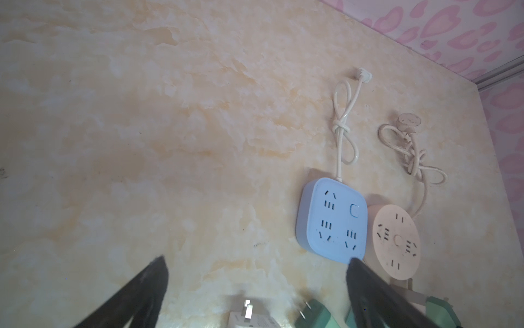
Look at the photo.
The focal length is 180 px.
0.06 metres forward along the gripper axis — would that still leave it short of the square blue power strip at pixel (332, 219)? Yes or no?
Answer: yes
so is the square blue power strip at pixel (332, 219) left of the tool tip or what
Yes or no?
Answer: no
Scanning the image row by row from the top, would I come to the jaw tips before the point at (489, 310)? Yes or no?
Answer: yes
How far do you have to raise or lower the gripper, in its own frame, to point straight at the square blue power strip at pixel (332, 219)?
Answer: 0.085 metres down
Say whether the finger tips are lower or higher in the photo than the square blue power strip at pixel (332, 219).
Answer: lower
